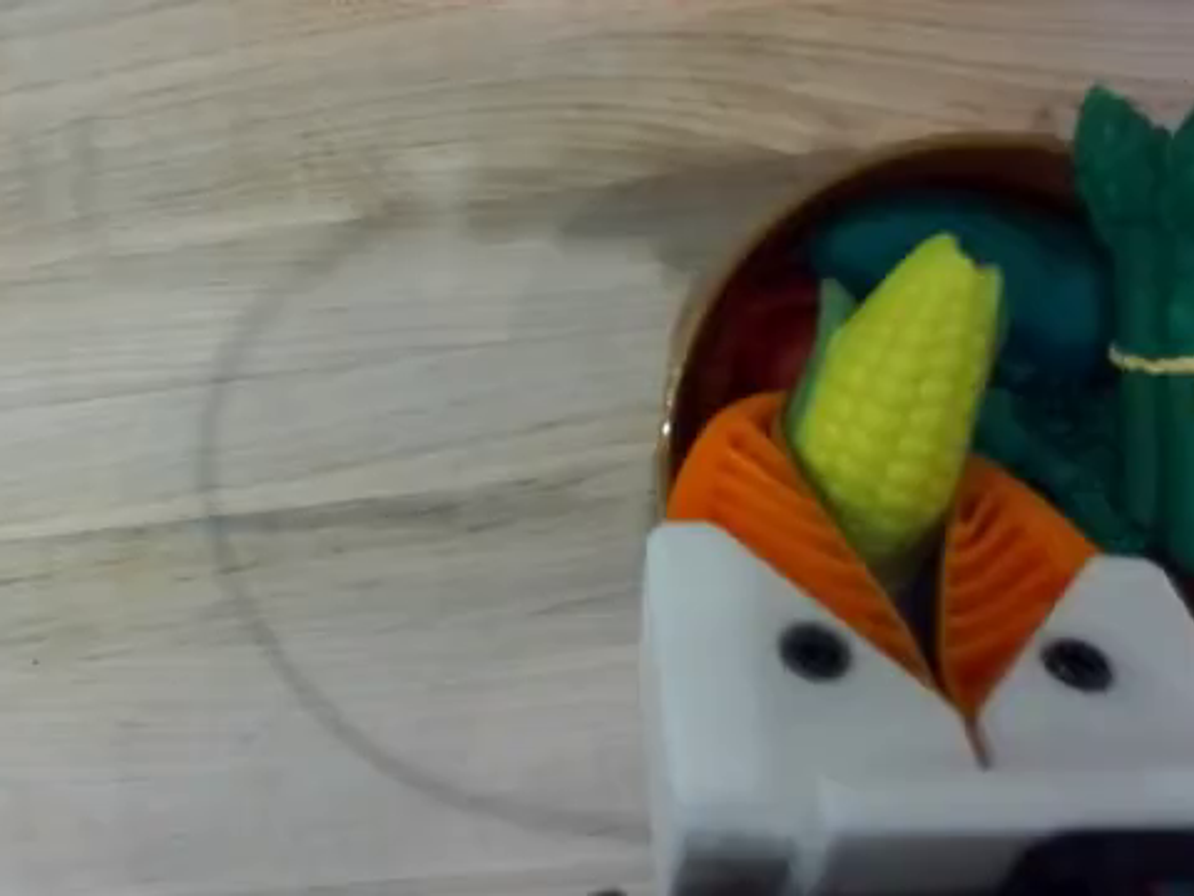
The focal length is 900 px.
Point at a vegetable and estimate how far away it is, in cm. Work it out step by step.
Location: (901, 384)
Edges: (806, 370), (972, 428)
Span in the image = sqrt((972 - 806)^2 + (428 - 370)^2) = 176 px
Actual span ≈ 3.3 cm
Distance from the camera = focal length * actual span / span in the image = 900 * 3.3 / 176 = 16.9 cm
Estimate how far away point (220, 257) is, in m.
0.322
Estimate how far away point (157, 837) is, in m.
0.322
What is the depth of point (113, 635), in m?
0.324
